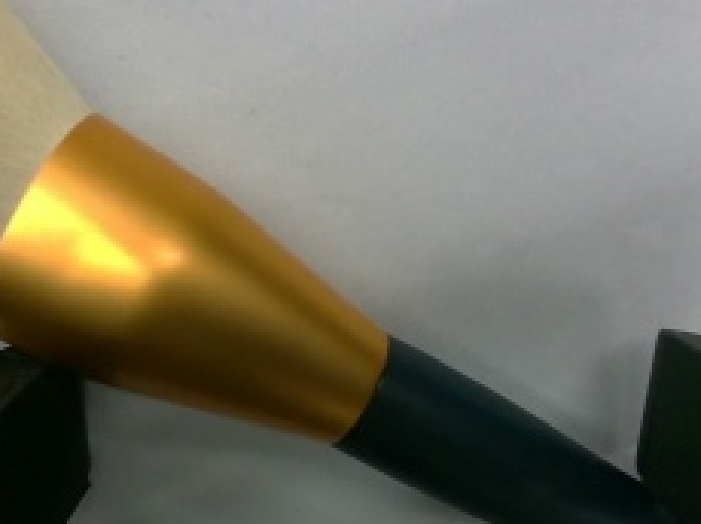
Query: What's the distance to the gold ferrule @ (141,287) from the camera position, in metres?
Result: Approx. 0.073 m.
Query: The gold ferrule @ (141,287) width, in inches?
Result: Approx. 0.9 in.
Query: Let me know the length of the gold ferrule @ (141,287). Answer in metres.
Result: Approx. 0.046 m.
